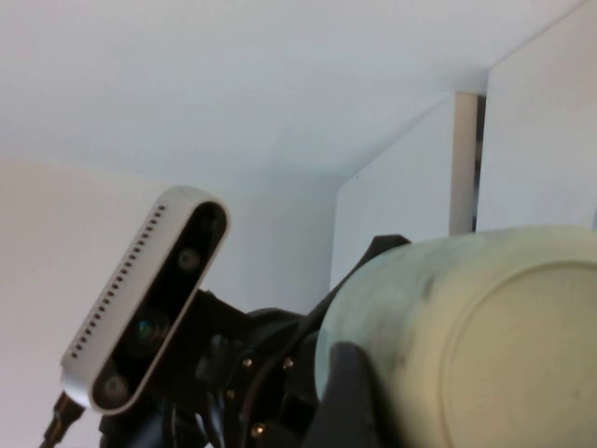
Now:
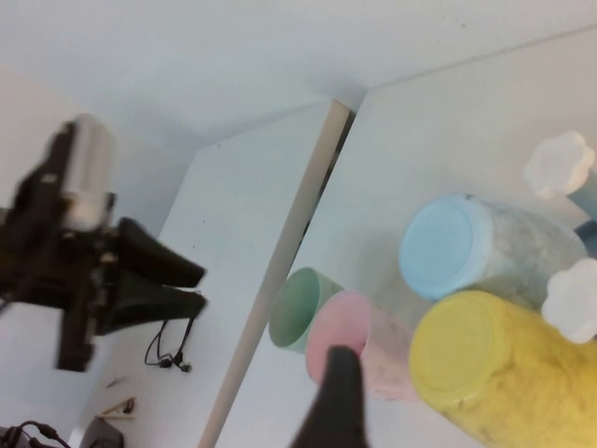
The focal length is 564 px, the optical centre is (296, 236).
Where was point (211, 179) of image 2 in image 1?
[361, 212]
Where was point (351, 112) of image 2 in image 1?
[479, 97]
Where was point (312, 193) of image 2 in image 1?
[467, 194]
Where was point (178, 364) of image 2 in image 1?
hidden
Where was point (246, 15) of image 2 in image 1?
[341, 51]
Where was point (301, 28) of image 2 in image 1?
[399, 39]
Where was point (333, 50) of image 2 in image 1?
[439, 46]
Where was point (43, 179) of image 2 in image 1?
moved
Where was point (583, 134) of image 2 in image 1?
out of view
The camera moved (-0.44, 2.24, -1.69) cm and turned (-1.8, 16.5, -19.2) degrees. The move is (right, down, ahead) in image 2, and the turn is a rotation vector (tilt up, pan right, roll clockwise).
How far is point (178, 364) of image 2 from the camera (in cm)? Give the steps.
In image 1: hidden, so can't triangulate
Depth ≈ 90.7 cm
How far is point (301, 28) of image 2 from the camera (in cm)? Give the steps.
In image 1: (399, 39)
Lens distortion: small
With the camera's turn undone = (399, 39) rotated by (1.8, -16.5, 19.2) degrees = (300, 42)
Disparity in y = 42 − 28 = 14 px
Pixels from centre = 42 − 236 = -194 px
Depth = (focal length × move down − pixels from centre × move ahead) / disparity = (564 × 2.24 − (-194) × (-1.69)) / 14 = (1263.36 − 327.86) / 14 = 935.5 / 14 = 66.8 cm
